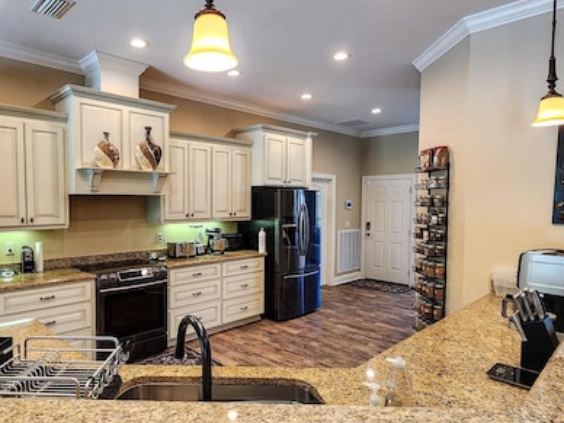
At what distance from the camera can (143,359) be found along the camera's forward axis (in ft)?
11.1

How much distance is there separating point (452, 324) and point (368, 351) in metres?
2.08

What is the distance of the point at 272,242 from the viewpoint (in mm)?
4713

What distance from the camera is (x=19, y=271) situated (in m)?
3.09

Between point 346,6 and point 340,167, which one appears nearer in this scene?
point 346,6

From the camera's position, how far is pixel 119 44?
3.12 m

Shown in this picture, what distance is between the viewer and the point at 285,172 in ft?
16.8

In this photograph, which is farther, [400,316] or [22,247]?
[400,316]

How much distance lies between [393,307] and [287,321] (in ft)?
5.67

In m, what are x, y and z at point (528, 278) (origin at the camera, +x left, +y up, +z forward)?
(-1.42, -0.39, 2.36)

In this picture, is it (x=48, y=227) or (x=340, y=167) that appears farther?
(x=340, y=167)

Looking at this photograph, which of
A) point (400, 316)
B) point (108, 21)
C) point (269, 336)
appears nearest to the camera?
point (108, 21)

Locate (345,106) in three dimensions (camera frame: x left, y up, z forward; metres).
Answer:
(-0.86, 1.49, 5.49)

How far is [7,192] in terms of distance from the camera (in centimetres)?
282

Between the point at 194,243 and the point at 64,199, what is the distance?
158cm

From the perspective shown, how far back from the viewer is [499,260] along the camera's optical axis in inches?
115

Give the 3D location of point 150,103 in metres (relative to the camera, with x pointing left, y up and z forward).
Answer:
(1.34, 1.08, 3.61)

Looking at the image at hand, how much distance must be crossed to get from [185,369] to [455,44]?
10.6 ft

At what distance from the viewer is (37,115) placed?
3.00m

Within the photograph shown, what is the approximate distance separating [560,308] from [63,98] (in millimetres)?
3988

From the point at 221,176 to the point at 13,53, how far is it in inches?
94.0

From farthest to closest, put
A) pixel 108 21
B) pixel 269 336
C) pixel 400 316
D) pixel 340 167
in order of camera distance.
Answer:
pixel 340 167 → pixel 400 316 → pixel 269 336 → pixel 108 21

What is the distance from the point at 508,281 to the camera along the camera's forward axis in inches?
110
